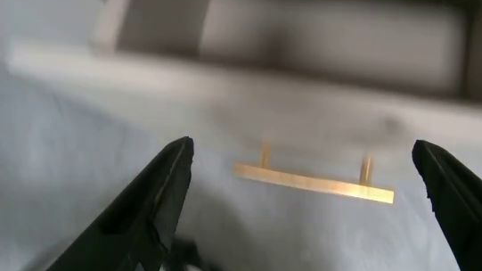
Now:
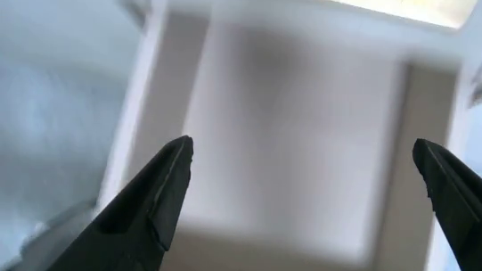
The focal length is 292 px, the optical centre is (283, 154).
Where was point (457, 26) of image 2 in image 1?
out of view
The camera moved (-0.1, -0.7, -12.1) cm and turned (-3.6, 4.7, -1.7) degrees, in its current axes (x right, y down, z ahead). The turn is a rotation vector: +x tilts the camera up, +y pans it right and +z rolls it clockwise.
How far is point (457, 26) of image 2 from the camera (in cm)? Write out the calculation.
Match in image 1: out of view, so can't triangulate
Depth by eye ≈ 20.1 cm
